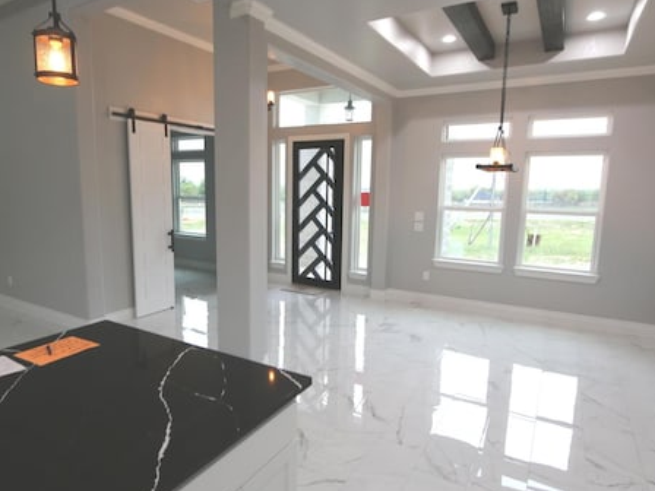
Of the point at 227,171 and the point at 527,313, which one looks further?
the point at 527,313

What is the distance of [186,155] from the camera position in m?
7.54

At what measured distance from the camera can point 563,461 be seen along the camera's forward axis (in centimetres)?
256

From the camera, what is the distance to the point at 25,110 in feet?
14.2

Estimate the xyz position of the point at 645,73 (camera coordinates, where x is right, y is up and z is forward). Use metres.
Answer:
(3.28, 1.78, 4.41)

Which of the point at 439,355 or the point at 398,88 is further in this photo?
the point at 398,88

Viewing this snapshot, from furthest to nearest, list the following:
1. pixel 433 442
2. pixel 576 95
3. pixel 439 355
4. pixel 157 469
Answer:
pixel 576 95
pixel 439 355
pixel 433 442
pixel 157 469

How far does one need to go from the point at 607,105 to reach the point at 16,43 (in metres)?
6.34

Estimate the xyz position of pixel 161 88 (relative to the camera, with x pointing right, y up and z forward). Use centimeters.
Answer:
(-195, 184, 479)

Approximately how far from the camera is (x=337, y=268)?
6324 mm

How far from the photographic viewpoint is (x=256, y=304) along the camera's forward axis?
10.7ft

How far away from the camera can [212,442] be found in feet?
3.66

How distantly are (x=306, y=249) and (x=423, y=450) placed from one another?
418 centimetres

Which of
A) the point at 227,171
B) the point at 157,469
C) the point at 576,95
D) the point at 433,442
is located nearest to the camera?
the point at 157,469

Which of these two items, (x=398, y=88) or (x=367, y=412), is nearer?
(x=367, y=412)

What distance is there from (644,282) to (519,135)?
2.09 metres

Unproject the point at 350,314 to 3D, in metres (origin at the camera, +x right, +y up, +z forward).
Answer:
(0.27, -0.86, 5.20)

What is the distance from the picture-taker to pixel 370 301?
5.84m

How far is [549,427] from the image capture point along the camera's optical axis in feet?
9.50

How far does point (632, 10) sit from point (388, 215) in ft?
10.6

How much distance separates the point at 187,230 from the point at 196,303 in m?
2.70

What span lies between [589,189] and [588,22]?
176 centimetres

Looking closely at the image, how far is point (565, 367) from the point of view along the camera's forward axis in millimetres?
3841
